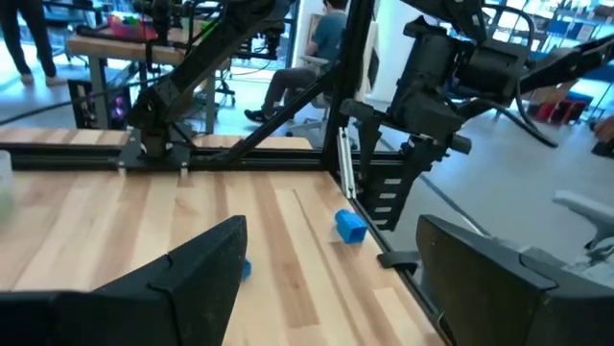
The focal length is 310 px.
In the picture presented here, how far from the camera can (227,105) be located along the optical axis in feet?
11.03

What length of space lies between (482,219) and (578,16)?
153.69 inches

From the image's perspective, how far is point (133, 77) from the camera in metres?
2.56

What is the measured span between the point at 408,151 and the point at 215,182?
18.82 inches

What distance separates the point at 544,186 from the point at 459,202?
1.19 meters

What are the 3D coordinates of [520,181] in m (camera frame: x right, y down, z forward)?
(2.075, 0.052, 3.021)

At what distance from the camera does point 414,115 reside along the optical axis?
381mm

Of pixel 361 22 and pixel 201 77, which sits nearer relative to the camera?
pixel 201 77

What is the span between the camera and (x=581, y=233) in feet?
7.69

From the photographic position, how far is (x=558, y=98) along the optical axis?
4.86 metres

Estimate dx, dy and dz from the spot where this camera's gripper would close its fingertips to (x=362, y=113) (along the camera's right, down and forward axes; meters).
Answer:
(0.059, -0.099, 0.294)

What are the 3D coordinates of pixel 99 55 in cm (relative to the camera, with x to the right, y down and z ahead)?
(-107.3, -61.6, 157.1)

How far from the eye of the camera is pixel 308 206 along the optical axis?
0.58m

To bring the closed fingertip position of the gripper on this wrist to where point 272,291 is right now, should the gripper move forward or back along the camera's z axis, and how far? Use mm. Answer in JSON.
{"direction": "forward", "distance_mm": 288}

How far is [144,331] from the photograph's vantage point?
5.0cm

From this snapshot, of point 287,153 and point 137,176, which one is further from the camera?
point 287,153

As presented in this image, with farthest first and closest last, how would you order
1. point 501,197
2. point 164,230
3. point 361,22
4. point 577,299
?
point 501,197
point 361,22
point 164,230
point 577,299

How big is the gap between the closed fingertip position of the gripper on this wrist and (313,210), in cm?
46.3

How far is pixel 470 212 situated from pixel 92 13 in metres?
4.16

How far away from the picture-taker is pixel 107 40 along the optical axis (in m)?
1.63

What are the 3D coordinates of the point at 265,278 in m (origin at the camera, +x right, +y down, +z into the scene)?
(-0.059, 0.137, 0.415)

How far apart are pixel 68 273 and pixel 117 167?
0.824 ft

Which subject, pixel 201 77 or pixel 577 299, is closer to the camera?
pixel 577 299

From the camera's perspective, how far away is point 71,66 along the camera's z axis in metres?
3.58

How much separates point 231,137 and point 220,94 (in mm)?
2866

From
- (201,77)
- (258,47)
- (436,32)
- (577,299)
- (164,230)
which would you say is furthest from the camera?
(258,47)

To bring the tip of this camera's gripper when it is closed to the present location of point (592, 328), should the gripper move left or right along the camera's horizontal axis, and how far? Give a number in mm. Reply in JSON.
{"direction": "right", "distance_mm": 35}
